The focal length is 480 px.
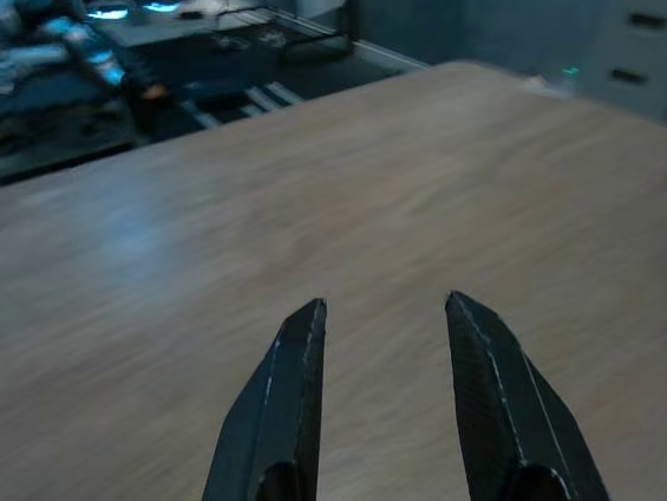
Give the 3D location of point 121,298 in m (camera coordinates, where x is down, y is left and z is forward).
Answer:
(0.026, 0.114, 0.261)

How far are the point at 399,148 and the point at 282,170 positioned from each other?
9.9cm

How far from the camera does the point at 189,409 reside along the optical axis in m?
0.21

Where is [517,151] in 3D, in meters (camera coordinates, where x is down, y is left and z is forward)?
(-0.081, -0.151, 0.387)

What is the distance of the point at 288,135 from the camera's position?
0.41 meters

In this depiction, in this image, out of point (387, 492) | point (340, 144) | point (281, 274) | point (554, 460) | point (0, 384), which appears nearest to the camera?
point (554, 460)

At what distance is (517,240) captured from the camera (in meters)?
0.29

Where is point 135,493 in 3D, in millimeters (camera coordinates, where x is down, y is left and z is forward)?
(90, 73, 179)

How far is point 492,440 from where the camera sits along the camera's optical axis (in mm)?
72

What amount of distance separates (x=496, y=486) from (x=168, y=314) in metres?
0.21

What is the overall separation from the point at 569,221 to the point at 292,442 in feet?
0.97

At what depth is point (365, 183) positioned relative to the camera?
1.153 ft

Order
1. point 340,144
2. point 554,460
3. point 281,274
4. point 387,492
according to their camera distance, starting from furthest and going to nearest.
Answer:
point 340,144 > point 281,274 > point 387,492 > point 554,460

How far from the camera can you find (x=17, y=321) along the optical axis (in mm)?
248

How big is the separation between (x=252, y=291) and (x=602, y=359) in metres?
0.18

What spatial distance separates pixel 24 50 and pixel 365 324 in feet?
4.67

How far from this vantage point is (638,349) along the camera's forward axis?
0.743 feet

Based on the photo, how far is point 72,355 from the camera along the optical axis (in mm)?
231

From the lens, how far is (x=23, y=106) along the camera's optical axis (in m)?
1.18

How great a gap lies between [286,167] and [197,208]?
7.9 centimetres

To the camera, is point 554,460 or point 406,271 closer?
point 554,460

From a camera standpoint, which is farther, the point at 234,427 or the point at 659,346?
the point at 659,346

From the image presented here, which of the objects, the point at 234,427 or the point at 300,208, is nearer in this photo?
the point at 234,427
